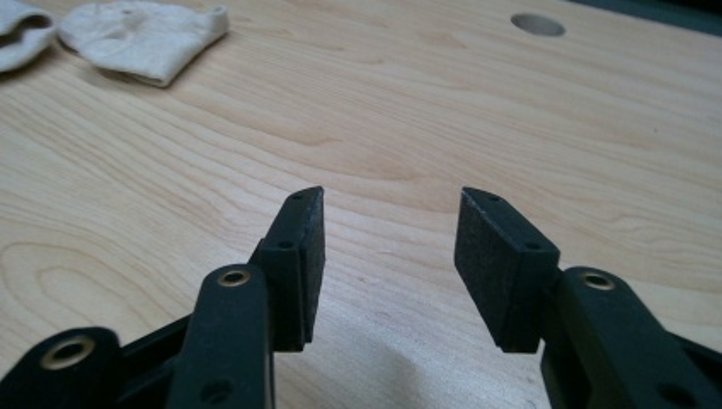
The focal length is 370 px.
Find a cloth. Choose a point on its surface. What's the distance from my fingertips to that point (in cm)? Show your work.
Where the fingertips would meet: at (389, 225), depth ~ 11.2 cm
Cloth: at (138, 38), depth ~ 23.0 cm
Ahead = object depth - fingertip depth = 23.0 - 11.2 = 11.8 cm
Right of the fingertips ~ -14.8 cm
Down from the fingertips ~ -11.0 cm
Total distance = sqrt(ahead**2 + right**2 + down**2) = sqrt(11.8**2 + (-14.8)**2 + (-11.0)**2) = 21.9 cm
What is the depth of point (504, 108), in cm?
23.8
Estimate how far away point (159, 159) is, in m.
0.182
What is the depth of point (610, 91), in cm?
26.3
